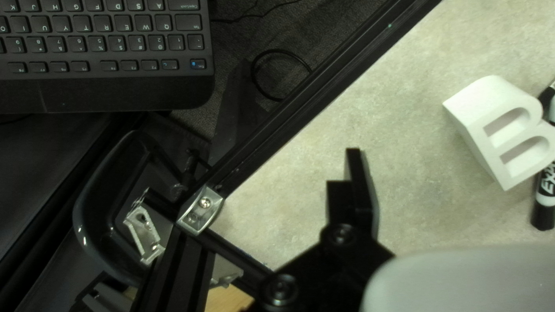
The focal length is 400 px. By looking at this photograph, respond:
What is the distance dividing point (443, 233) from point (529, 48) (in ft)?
0.53

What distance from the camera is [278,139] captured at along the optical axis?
29.1 centimetres

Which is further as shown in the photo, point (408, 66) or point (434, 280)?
point (408, 66)

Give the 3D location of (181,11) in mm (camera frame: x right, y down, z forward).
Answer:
(-100, -153, 435)

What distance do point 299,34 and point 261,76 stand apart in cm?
17.4

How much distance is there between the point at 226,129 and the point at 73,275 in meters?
0.35

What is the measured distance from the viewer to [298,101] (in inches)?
11.12

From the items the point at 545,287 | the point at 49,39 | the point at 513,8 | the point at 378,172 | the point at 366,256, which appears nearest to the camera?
the point at 545,287

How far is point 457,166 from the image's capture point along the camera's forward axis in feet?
1.00

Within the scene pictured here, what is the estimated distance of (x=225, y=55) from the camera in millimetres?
1243

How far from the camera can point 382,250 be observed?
3.93 inches

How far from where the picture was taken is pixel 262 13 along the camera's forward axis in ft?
3.87

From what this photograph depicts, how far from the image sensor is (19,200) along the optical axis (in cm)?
59.8

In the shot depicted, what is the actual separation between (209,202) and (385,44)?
6.77 inches

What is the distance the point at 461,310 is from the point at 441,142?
0.25 meters

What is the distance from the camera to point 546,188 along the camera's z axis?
11.72 inches

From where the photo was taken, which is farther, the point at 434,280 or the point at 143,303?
the point at 143,303

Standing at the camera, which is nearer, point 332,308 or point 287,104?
point 332,308

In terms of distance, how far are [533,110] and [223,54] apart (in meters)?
1.09

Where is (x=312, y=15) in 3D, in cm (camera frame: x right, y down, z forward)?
(10.3, -41.3, 117.8)

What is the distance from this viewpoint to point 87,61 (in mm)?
437

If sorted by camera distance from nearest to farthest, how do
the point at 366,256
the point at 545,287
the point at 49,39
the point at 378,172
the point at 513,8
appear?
1. the point at 545,287
2. the point at 366,256
3. the point at 513,8
4. the point at 378,172
5. the point at 49,39

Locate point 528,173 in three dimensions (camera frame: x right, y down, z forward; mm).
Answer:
(170, 12, 264)
